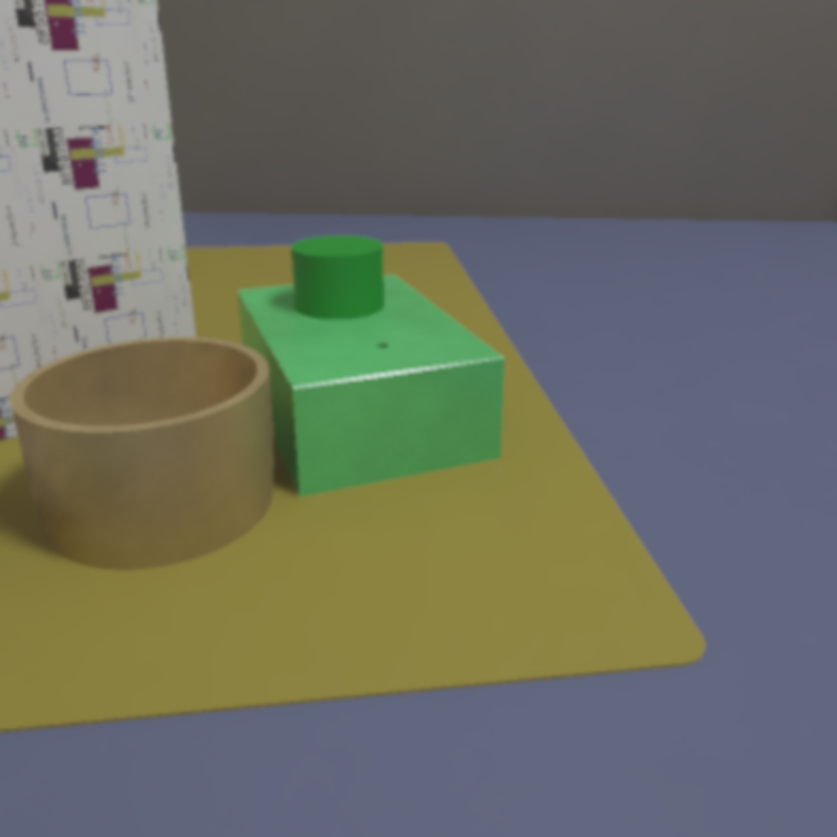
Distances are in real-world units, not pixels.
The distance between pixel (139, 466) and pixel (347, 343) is 10.4 cm.
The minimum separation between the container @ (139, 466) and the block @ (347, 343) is 0.6 cm.
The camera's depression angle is 26 degrees.
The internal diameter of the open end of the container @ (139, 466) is 7.5 cm.
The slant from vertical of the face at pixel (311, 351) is 90 degrees.
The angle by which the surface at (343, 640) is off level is 0 degrees.
